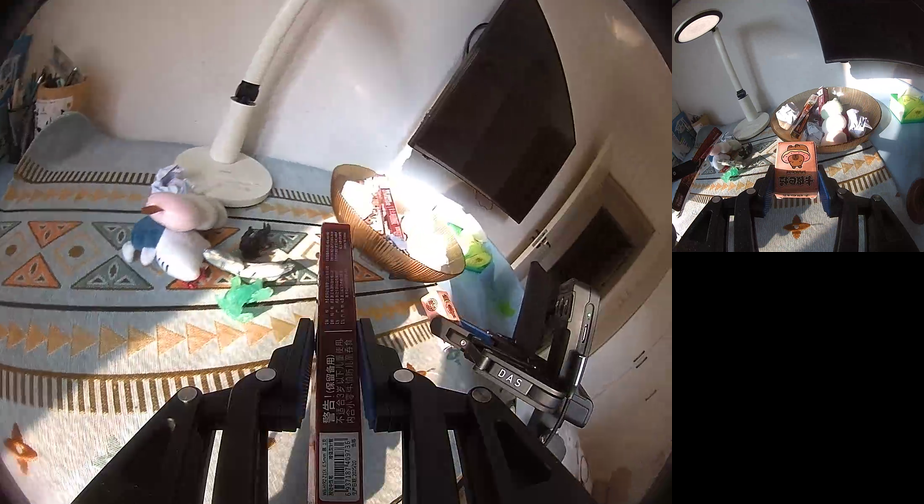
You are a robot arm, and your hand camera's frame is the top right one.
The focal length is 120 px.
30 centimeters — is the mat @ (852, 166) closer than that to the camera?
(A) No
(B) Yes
(B) Yes

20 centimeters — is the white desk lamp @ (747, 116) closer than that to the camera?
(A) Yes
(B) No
(B) No

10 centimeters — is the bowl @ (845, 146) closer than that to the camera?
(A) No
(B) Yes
(A) No

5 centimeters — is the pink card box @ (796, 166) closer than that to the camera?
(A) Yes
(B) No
(B) No

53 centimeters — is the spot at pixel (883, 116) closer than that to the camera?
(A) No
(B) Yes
(B) Yes

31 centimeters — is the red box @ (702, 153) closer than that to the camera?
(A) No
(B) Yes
(B) Yes

